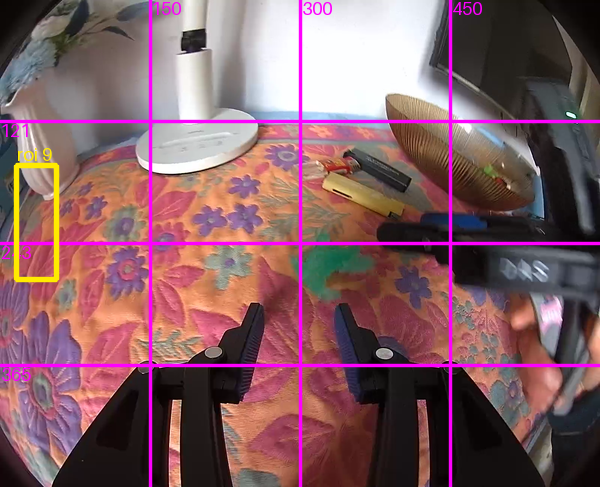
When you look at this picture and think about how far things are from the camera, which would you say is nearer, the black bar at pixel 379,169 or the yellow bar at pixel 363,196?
the yellow bar
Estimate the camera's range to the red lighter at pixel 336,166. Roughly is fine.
22cm
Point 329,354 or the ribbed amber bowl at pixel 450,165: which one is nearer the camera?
point 329,354
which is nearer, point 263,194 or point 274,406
point 274,406
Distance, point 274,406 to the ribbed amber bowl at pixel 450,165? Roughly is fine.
25cm
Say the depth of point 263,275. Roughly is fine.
15cm
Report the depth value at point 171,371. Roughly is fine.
7cm
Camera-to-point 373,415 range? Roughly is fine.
10cm
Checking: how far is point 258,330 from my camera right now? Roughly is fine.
10cm
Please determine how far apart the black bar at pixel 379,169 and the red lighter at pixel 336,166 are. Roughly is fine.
5cm
